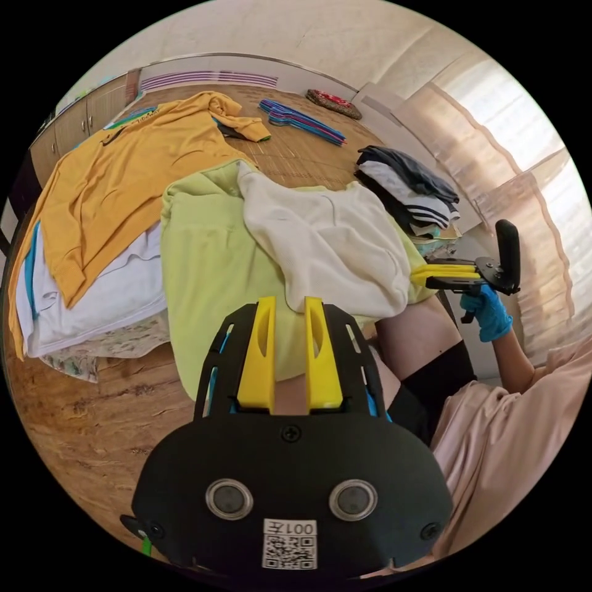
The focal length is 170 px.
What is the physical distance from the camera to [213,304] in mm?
177

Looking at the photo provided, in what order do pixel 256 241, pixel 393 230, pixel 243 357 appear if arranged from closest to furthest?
pixel 243 357
pixel 256 241
pixel 393 230

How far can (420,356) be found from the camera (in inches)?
10.58

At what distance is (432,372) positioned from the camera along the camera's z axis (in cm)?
24.3

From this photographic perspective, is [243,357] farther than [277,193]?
No

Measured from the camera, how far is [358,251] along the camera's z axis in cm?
24.3

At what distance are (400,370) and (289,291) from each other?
0.268m

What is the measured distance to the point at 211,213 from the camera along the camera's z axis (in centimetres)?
19.3

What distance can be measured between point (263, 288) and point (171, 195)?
19.4cm

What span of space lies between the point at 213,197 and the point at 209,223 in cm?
5.4

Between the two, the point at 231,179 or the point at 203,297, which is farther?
the point at 231,179

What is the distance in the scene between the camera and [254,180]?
0.682 ft

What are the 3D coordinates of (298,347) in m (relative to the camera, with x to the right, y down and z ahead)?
(0.000, 0.052, 0.189)

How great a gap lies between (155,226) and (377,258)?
342mm

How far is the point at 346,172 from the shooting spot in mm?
469

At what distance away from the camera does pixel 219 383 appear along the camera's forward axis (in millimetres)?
65

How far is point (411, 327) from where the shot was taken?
0.955 ft

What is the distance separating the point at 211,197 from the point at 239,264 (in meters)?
0.114

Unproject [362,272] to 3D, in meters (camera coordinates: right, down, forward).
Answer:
(0.093, -0.040, 0.239)

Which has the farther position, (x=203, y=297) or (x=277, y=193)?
(x=277, y=193)

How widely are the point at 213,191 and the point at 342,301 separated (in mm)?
244

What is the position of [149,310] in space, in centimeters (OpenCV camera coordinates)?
(-19.8, 1.3, 18.0)

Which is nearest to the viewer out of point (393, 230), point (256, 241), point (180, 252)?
point (180, 252)
